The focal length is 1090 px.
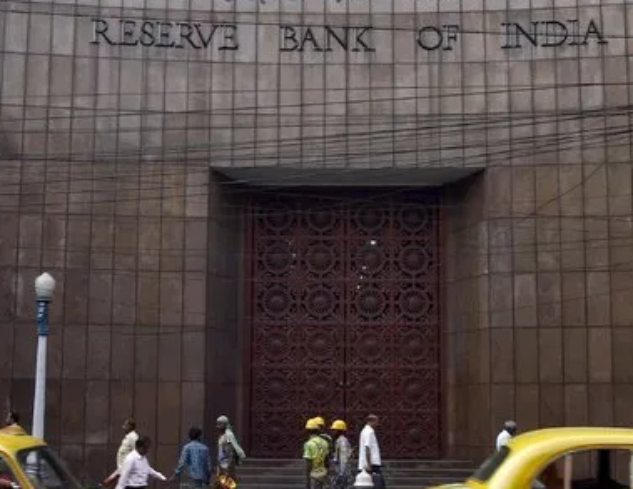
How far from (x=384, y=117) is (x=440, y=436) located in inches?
273

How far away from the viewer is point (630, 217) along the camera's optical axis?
21.9 meters

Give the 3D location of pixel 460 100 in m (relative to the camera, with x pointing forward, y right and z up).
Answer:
(22.58, 3.00, 3.00)

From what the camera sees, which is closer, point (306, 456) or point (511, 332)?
point (306, 456)

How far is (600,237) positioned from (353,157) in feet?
17.4

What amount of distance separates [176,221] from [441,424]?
282 inches

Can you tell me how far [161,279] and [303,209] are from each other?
3706mm

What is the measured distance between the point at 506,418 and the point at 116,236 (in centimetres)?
870

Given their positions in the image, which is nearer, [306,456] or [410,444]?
[306,456]

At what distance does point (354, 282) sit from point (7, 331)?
7313mm

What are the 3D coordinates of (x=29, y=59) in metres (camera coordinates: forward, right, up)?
(22.70, -5.97, 3.86)

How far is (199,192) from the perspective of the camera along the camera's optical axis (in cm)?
2250

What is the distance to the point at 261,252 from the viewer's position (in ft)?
78.5

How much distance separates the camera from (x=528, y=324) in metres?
21.9

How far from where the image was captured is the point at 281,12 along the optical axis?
23.0 m

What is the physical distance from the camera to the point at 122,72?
2276cm

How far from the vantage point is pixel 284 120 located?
22.7 m

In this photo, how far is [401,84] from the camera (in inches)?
892

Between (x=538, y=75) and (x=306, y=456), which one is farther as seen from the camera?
(x=538, y=75)

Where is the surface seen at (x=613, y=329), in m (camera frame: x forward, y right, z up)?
(21.64, 5.95, -1.71)

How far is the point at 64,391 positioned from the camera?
21.9 metres
